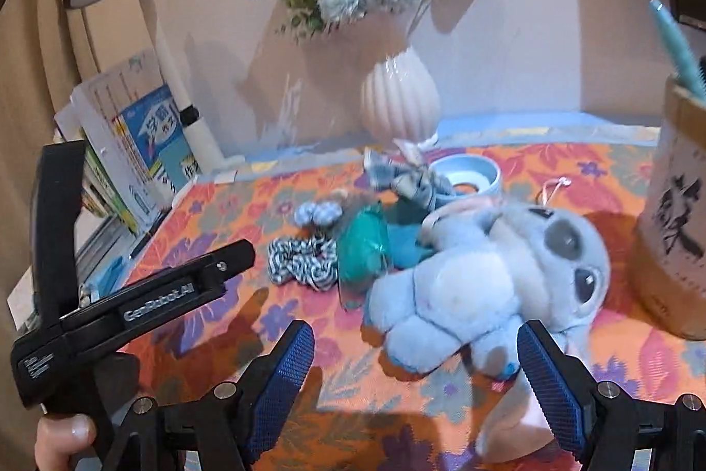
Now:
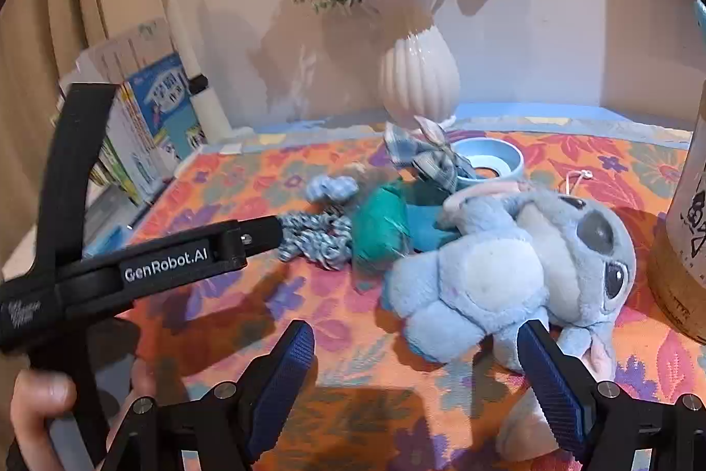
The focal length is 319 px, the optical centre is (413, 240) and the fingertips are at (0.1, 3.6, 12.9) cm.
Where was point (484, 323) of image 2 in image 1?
[459, 334]
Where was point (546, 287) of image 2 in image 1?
[517, 296]
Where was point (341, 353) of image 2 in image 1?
[331, 368]
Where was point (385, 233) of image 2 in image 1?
[366, 255]
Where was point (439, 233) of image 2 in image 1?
[420, 251]
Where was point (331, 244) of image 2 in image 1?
[320, 267]
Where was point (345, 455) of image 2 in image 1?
[338, 462]
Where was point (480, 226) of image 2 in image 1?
[452, 242]
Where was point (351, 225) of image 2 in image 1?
[337, 248]
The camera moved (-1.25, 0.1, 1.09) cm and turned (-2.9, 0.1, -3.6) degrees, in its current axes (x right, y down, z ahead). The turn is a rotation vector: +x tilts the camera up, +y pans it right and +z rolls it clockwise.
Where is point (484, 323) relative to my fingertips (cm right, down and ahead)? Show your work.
Match in image 1: (459, 334)
Lens distortion: small
With the camera's turn undone = (459, 334) rotated by (2.9, -0.1, 3.6) degrees = (452, 319)
Disparity in x = 452 - 484 = -32 px
Pixels from centre = 452 - 413 = 39 px
Depth = (focal length · move right - pixels from centre · move ahead) / disparity = (319 · (-1.25) - 39 · 1.09) / (-32) = (-398.75 - 42.51) / (-32) = -441.26 / (-32) = 13.8 cm
Right of the camera ≈ 3.2 cm
Down from the camera ≈ 3.8 cm
Offset = (right, down, depth) - fingertips = (3.2, 3.8, 13.8) - (0.1, 3.6, 12.9) = (3.1, 0.2, 0.9) cm
Would the fingertips close on that exact spot? maybe
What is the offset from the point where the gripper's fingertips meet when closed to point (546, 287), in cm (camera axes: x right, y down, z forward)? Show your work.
Match in image 1: (517, 296)
Lens distortion: too large to triangulate
Depth by eye ≈ 13.2 cm
Right of the camera ≈ 5.9 cm
Down from the camera ≈ 2.1 cm
Offset = (right, down, depth) - fingertips = (5.9, 2.1, 13.2) - (0.1, 3.6, 12.9) = (5.8, -1.5, 0.3) cm
Would the fingertips close on that exact spot? no
